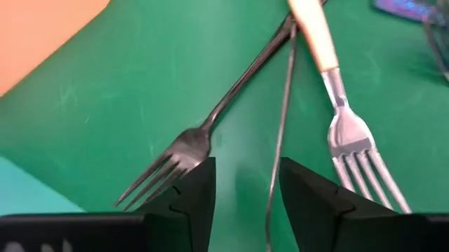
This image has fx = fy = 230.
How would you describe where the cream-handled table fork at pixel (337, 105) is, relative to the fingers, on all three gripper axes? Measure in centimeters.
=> 6 to the right / 2 up / 4 forward
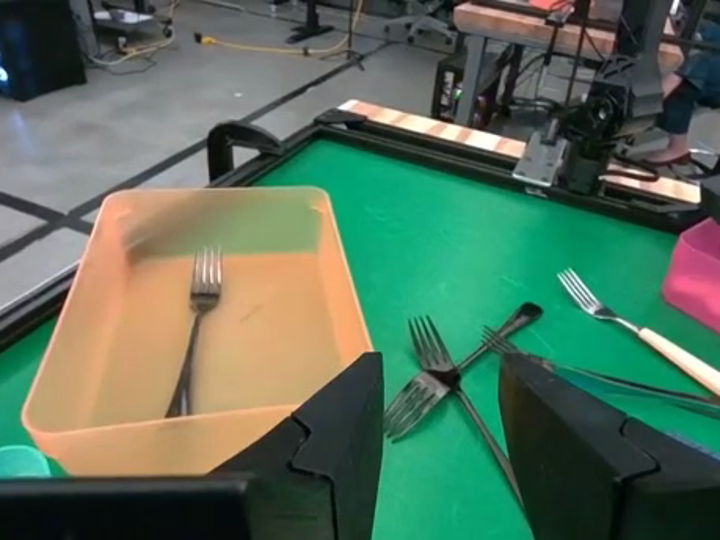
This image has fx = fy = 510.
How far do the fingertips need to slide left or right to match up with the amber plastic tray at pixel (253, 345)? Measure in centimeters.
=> 12 to the left
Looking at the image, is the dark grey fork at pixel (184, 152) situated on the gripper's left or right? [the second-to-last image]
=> left
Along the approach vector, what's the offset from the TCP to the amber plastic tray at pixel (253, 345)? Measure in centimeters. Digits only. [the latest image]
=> 26
